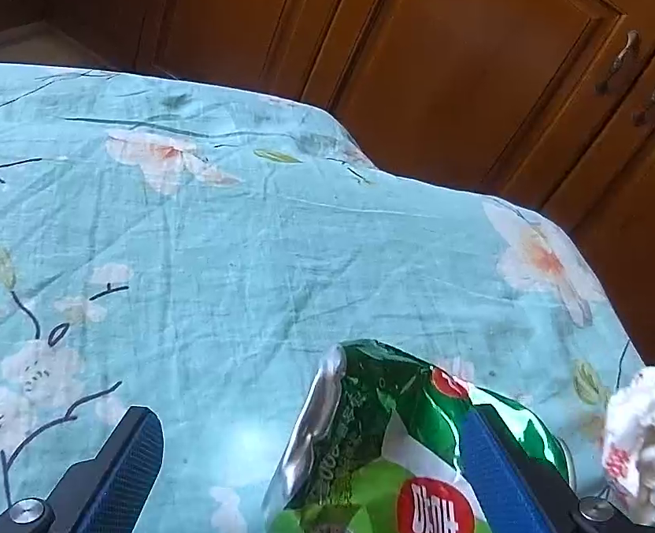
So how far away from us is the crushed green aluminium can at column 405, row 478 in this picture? Close to 5.4 in.
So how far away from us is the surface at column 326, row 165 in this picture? Close to 12.0 in.
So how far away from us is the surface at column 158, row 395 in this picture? Close to 6.6 in.
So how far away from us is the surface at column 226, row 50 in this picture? Close to 39.1 in.
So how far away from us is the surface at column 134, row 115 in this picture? Close to 14.8 in.
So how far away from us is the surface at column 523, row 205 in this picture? Close to 32.3 in.
